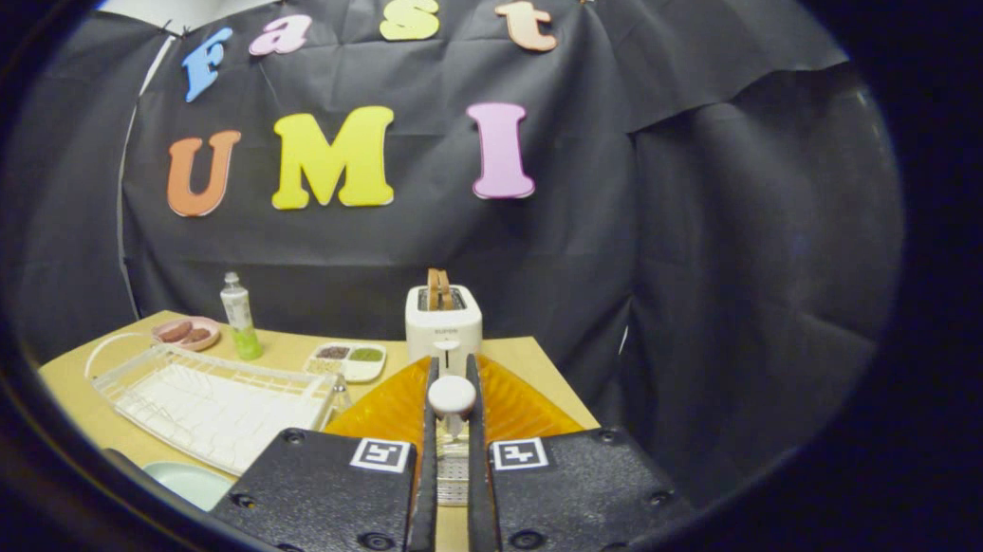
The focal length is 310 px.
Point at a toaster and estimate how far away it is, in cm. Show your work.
Pixel: (440, 329)
Opposite edges: (406, 330), (481, 330)
Apparent size = 481 - 406 = 75 px
Actual size ≈ 11.3 cm
Distance = focal length · actual size / apparent size = 310 · 11.3 / 75 = 46.7 cm
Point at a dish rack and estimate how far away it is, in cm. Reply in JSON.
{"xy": [242, 408], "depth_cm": 31.3}
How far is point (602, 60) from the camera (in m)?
0.750
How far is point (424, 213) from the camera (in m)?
0.779
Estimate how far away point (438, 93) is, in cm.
76.9
